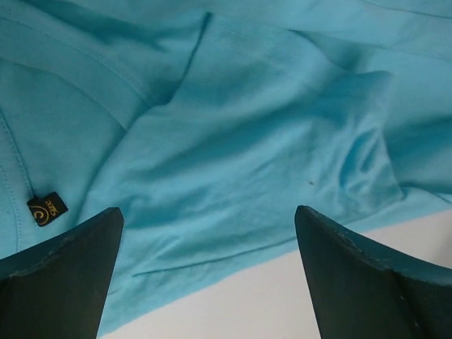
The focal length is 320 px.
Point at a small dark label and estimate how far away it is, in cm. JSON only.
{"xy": [46, 209], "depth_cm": 16.7}
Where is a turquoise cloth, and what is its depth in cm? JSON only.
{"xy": [206, 107], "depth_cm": 17.3}
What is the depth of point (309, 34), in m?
0.184
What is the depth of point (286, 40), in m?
0.176
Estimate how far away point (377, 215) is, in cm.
27.3
